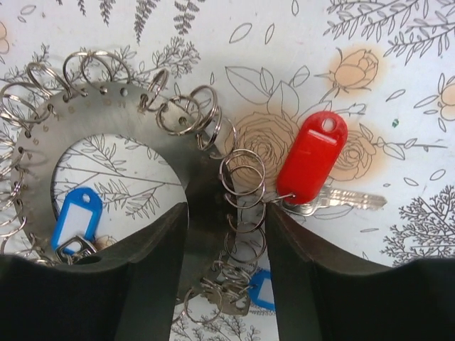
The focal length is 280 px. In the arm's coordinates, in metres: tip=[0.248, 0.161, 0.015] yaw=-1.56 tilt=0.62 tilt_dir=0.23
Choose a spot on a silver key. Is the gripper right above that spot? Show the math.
Silver key: pixel (329, 197)
Spot straight below the gripper: (226, 205)
Error right in the picture ≈ 0.054 m
Error up in the picture ≈ 0.008 m
Picture right, in the arm's axes = (cos(yaw), sin(yaw)) = (cos(-1.56), sin(-1.56)) = (0.011, -1.000)
Picture up, in the arm's axes = (-sin(yaw), cos(yaw)) = (1.000, 0.011)
Move = error right * picture right + error up * picture up = 0.054 * (0.011, -1.000) + 0.008 * (1.000, 0.011) = (0.009, -0.054) m
Goal = tip + move = (0.248, 0.161) + (0.009, -0.054) = (0.257, 0.107) m
Distance to move = sqrt(0.009^2 + (-0.054)^2) = 0.055 m
Lined up (within 0.02 m)? 0.055 >= 0.02, so no
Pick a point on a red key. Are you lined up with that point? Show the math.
Red key: pixel (320, 142)
Spot straight below the gripper: (226, 205)
Error right in the picture ≈ 0.046 m
Error up in the picture ≈ 0.038 m
Picture right, in the arm's axes = (cos(yaw), sin(yaw)) = (cos(-1.56), sin(-1.56)) = (0.011, -1.000)
Picture up, in the arm's axes = (-sin(yaw), cos(yaw)) = (1.000, 0.011)
Move = error right * picture right + error up * picture up = 0.046 * (0.011, -1.000) + 0.038 * (1.000, 0.011) = (0.039, -0.046) m
Goal = tip + move = (0.248, 0.161) + (0.039, -0.046) = (0.287, 0.115) m
Distance to move = sqrt(0.039^2 + (-0.046)^2) = 0.060 m
Lined up (within 0.02 m)? 0.060 >= 0.02, so no
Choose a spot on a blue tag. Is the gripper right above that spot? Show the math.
Blue tag: pixel (81, 211)
Spot straight below the gripper: (226, 205)
Error right in the picture ≈ -0.088 m
Error up in the picture ≈ -0.008 m
Picture right, in the arm's axes = (cos(yaw), sin(yaw)) = (cos(-1.56), sin(-1.56)) = (0.011, -1.000)
Picture up, in the arm's axes = (-sin(yaw), cos(yaw)) = (1.000, 0.011)
Move = error right * picture right + error up * picture up = -0.088 * (0.011, -1.000) + (-0.008) * (1.000, 0.011) = (-0.009, 0.088) m
Goal = tip + move = (0.248, 0.161) + (-0.009, 0.088) = (0.239, 0.249) m
Distance to move = sqrt((-0.009)^2 + 0.088^2) = 0.088 m
Lined up (within 0.02 m)? 0.088 >= 0.02, so no
